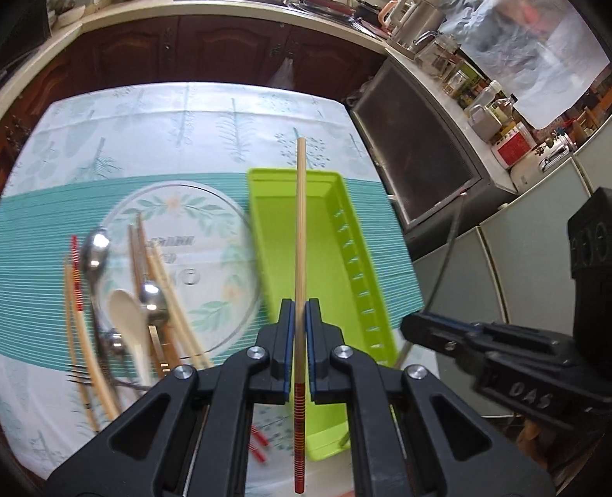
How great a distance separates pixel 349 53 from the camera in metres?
0.65

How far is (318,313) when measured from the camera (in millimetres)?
106

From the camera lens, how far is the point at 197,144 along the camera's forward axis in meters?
0.29

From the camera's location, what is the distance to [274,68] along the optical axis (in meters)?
0.66

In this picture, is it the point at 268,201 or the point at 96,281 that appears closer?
the point at 96,281

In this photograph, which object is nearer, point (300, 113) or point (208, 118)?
point (208, 118)

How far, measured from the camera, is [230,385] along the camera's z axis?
0.06 metres

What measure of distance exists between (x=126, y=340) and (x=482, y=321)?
2.339ft

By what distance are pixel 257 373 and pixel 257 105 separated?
1.378 ft

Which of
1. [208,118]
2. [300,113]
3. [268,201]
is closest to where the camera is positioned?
[268,201]

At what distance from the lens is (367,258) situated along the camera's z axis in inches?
10.10

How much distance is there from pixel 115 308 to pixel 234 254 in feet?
0.46

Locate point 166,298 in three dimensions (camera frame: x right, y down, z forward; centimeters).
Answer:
(-13.5, 4.9, 20.0)

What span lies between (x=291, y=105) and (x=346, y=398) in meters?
0.46

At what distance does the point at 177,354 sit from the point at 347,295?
7.77 inches

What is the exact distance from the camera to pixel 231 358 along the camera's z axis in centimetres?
7.7

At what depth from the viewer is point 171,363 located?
180 millimetres

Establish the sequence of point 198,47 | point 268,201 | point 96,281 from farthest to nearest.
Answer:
point 198,47 → point 268,201 → point 96,281

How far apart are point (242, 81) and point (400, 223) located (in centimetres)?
74.2

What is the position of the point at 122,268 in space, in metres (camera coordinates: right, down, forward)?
(-0.192, 0.023, 0.196)

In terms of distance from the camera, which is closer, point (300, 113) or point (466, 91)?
point (300, 113)

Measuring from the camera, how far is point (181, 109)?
303 millimetres

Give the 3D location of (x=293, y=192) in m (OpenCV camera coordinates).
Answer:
(-0.016, -0.070, 0.296)
